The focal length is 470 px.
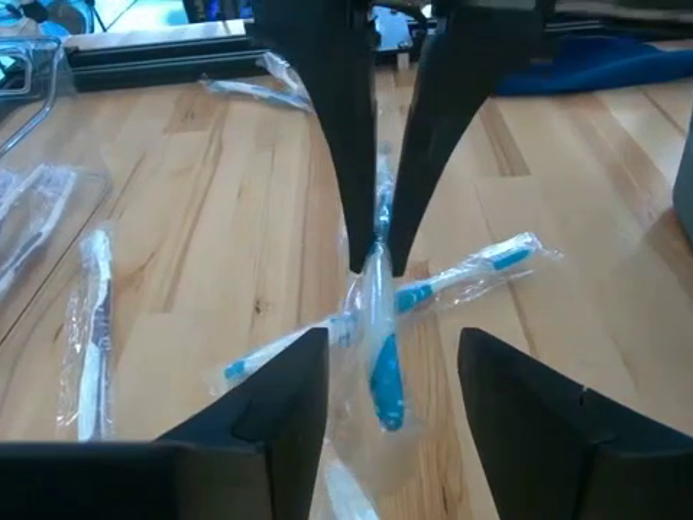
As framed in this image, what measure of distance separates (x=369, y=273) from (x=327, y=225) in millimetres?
182

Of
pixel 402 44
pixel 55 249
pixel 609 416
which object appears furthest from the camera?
pixel 402 44

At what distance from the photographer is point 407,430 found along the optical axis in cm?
21.3

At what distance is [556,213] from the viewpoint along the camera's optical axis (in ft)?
1.009

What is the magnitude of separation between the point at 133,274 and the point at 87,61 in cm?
37.9

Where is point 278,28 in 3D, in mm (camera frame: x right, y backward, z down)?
(-16, -111, -55)

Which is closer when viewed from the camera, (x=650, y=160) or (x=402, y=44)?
(x=650, y=160)

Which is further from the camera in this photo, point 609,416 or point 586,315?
point 586,315

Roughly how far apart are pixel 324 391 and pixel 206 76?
1.634ft

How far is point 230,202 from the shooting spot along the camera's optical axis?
35.2 cm

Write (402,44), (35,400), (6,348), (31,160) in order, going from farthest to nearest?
(402,44), (31,160), (6,348), (35,400)

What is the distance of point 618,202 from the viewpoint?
31.0 centimetres

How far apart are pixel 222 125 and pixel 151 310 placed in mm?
221

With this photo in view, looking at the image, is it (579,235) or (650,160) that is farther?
(650,160)

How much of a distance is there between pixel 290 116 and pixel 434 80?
1.116 ft

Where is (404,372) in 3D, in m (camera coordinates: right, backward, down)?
(0.029, -0.234, 0.057)

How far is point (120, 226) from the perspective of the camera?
0.342 meters

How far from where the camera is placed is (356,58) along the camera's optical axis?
11.5cm

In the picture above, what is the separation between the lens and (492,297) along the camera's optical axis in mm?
262

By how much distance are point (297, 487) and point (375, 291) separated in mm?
71

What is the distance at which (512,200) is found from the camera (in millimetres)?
322

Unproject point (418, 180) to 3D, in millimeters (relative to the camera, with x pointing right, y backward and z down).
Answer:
(21, -136, -23)

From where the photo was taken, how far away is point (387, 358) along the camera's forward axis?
0.381 feet
